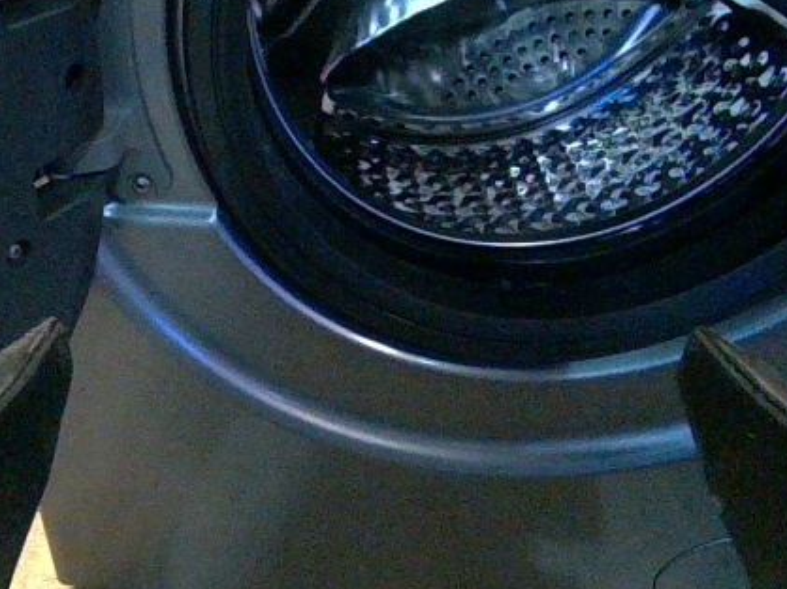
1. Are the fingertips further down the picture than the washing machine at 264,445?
no
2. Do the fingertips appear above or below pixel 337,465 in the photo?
above
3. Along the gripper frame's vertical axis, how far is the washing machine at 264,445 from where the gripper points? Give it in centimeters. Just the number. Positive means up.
-29.9
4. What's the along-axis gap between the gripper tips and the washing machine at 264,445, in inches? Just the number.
10.1
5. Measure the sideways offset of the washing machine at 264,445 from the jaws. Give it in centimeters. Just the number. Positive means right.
-3.1
